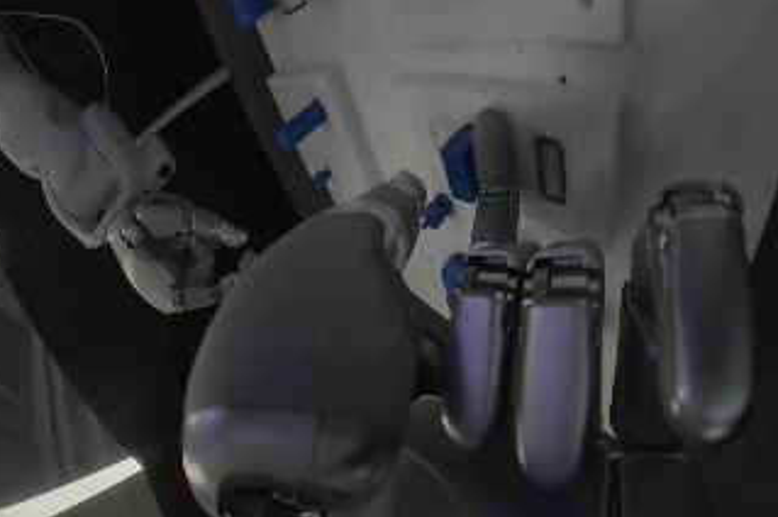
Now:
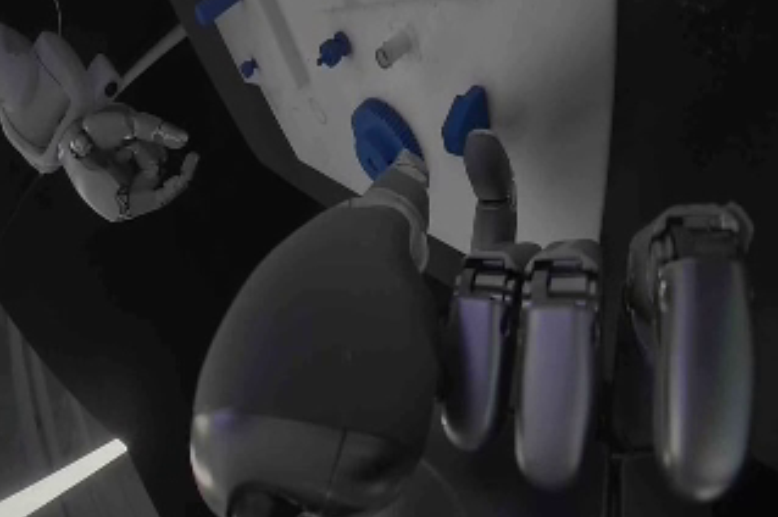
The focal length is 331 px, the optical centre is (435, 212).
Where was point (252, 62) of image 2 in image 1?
[326, 171]
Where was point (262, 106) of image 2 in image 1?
[321, 192]
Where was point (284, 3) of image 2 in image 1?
[375, 140]
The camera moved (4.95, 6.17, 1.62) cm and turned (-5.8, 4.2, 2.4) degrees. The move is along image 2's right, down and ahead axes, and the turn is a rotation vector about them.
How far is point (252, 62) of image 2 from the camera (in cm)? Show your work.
Same point in image 1: (326, 171)
Lens distortion: too large to triangulate
Depth by eye ≈ 28.0 cm
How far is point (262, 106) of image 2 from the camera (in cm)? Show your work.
Same point in image 1: (321, 192)
Lens distortion: too large to triangulate
Depth by eye ≈ 42.9 cm
